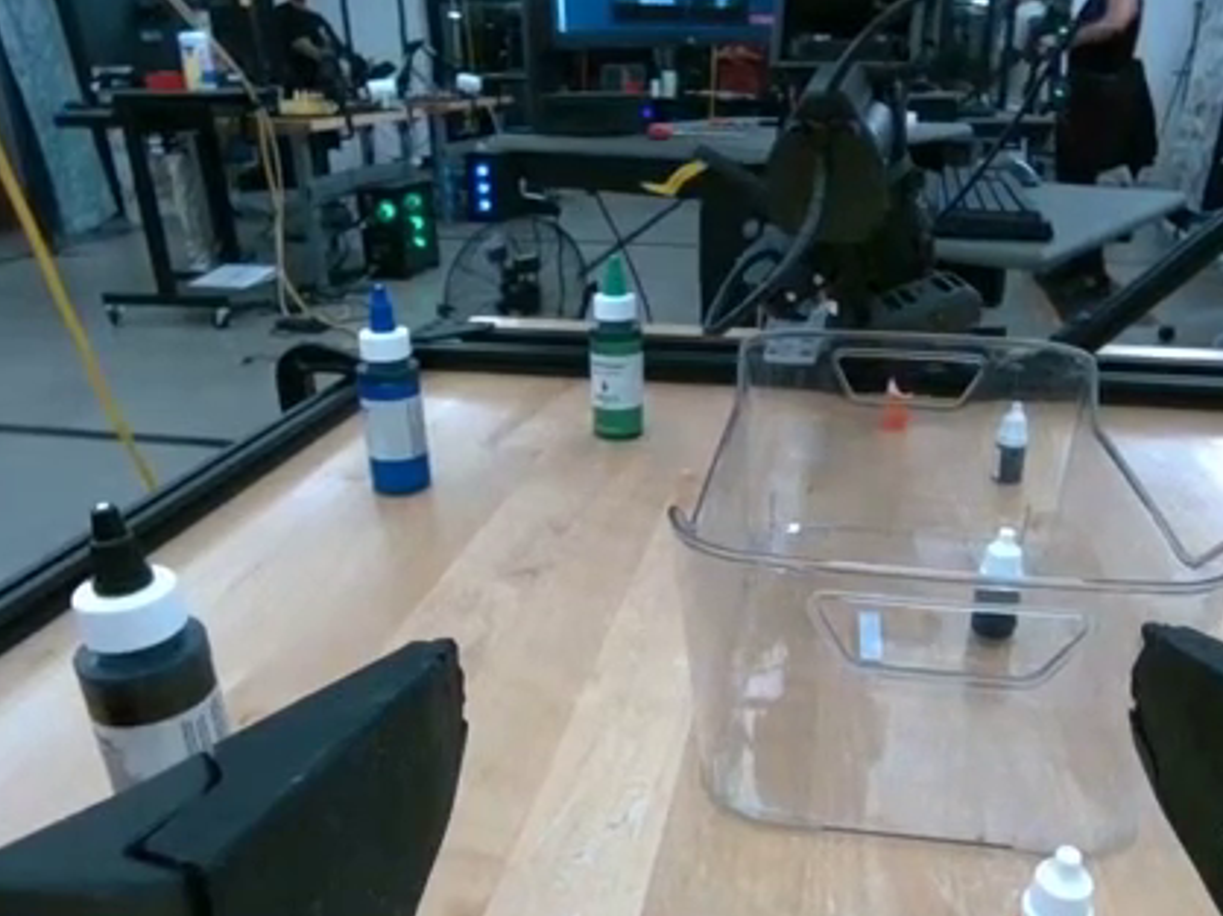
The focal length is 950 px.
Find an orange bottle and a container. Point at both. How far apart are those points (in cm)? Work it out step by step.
Orange bottle: at (1057, 899), depth ~ 23.3 cm
Container: at (887, 727), depth ~ 27.8 cm
Difference in the image plane ~ 4.7 cm
Depth difference = 27.8 - 23.3 = 4.5 cm
Total distance = sqrt(difference in the image plane**2 + depth difference**2) = sqrt(4.7**2 + 4.5**2) = 6.5 cm
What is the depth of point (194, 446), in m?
2.657
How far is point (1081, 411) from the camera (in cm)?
44.3
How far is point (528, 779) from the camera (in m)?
0.330
